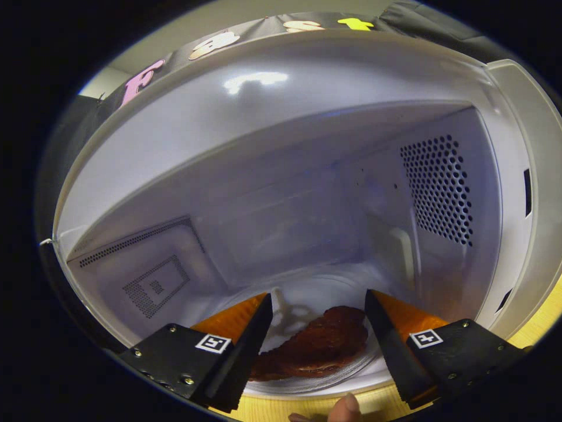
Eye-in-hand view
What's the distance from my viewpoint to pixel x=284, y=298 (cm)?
I'd estimate 22.8cm.
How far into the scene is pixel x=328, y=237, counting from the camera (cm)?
Around 27.0cm.
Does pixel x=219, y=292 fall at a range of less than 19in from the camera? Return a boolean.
True
